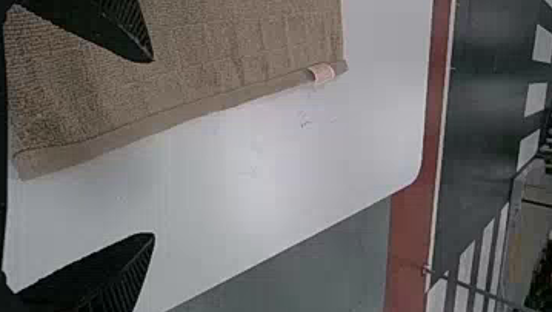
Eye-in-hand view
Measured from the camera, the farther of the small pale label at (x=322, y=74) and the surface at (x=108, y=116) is the small pale label at (x=322, y=74).
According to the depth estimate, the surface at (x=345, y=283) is 2067 mm from the camera.
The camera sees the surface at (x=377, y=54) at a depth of 444 mm.
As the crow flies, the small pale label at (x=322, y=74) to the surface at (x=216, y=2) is 130 mm.
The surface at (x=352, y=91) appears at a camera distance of 419 mm.
